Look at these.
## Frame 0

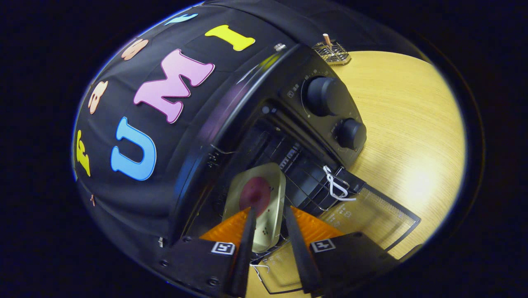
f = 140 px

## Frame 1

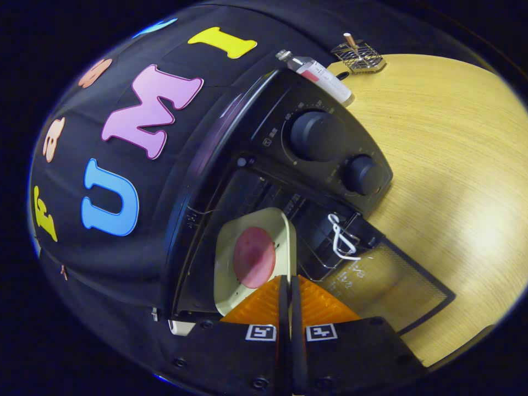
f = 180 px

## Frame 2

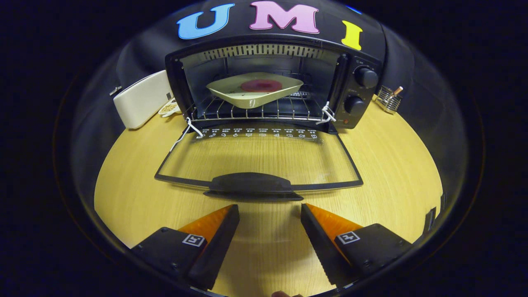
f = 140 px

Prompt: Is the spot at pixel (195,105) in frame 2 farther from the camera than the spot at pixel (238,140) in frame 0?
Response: Yes

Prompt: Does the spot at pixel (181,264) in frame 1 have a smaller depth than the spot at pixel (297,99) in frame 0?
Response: No

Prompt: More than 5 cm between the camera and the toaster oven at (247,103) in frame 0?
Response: Yes

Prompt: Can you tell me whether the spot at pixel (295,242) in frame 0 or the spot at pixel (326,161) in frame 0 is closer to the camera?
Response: The spot at pixel (295,242) in frame 0

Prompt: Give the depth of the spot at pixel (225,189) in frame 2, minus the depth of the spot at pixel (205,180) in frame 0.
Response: 5.3 cm

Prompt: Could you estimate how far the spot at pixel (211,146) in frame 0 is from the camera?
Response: 8.2 cm

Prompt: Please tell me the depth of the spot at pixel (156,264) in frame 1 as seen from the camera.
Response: 65.5 cm

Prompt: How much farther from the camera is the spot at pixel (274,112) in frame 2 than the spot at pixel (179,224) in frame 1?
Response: 11.7 cm

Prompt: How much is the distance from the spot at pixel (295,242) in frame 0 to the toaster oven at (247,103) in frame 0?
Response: 11.2 cm

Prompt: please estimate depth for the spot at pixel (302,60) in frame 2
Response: 25.3 cm

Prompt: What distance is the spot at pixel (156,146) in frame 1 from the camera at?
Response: 53.7 cm

